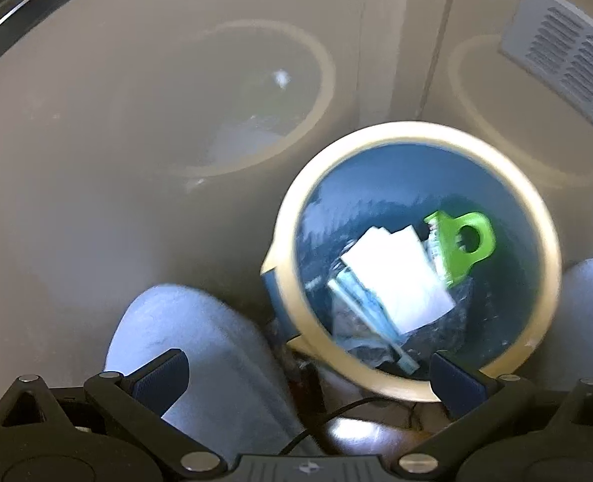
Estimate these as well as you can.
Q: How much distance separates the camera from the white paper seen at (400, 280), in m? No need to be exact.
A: 0.50 meters.
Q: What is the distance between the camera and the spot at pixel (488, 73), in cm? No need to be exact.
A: 31 centimeters.
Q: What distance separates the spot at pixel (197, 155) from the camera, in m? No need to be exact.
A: 0.27 meters.
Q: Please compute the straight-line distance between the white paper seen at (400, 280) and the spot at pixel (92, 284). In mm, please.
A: 383 millimeters.
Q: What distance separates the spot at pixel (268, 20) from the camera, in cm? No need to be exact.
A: 22 centimeters.
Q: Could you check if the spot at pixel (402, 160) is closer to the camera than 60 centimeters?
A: Yes.
